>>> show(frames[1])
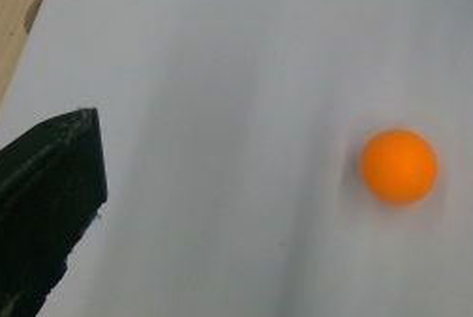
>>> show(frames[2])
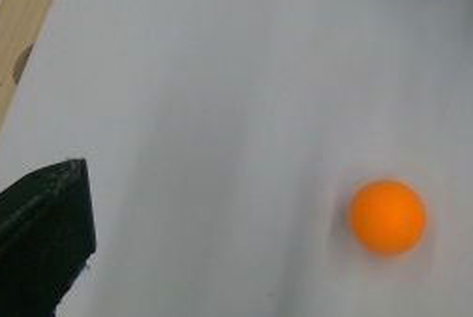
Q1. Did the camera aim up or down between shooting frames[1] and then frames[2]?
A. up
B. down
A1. A

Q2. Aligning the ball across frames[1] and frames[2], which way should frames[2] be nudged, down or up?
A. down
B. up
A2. B

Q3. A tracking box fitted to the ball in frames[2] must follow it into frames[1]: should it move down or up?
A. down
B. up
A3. B

